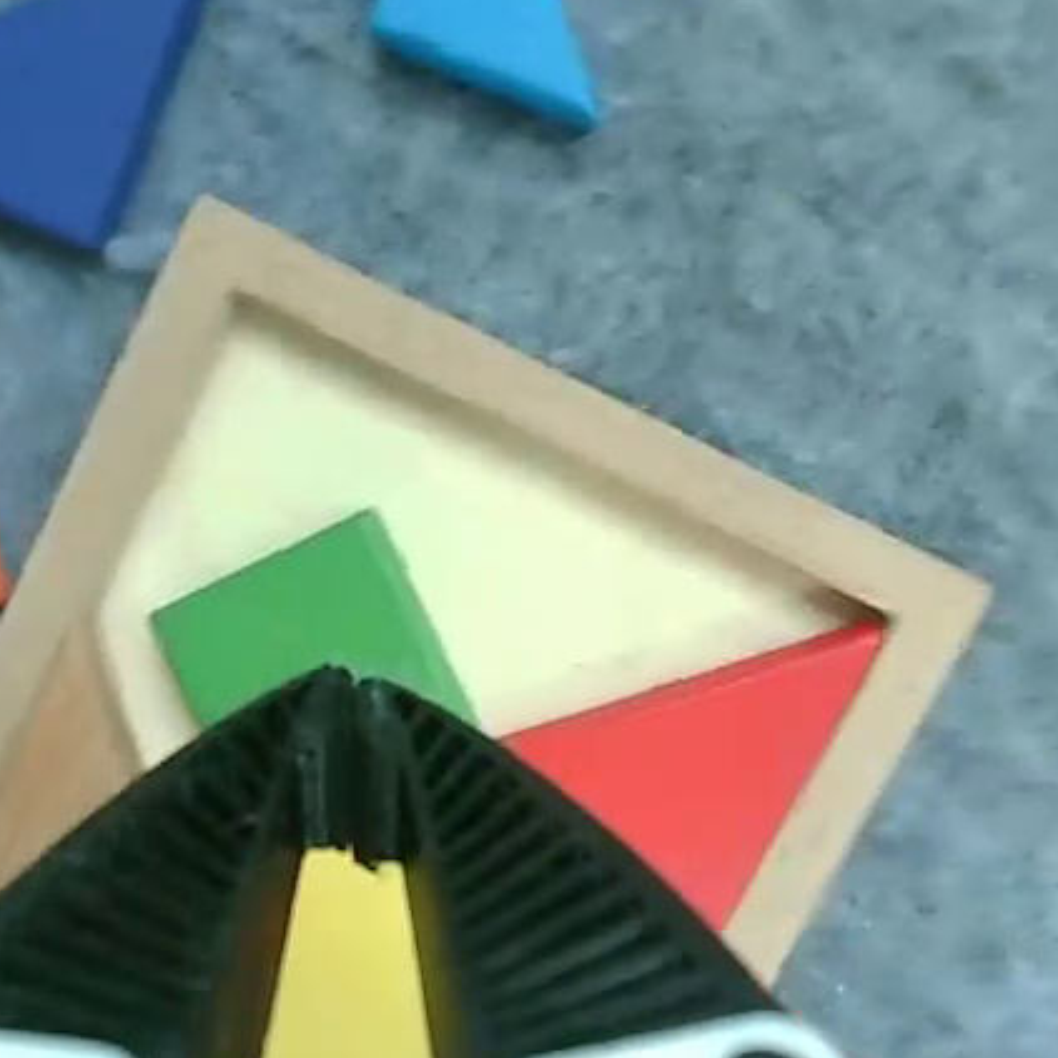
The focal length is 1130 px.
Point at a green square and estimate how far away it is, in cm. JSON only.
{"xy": [289, 602], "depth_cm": 15.6}
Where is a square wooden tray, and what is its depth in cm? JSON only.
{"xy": [550, 399], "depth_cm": 15.4}
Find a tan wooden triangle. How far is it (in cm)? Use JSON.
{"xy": [51, 780], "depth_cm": 16.2}
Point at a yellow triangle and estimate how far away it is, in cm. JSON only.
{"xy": [337, 968], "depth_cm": 16.0}
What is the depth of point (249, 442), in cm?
16.2
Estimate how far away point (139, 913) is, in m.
0.087
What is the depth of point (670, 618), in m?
0.160
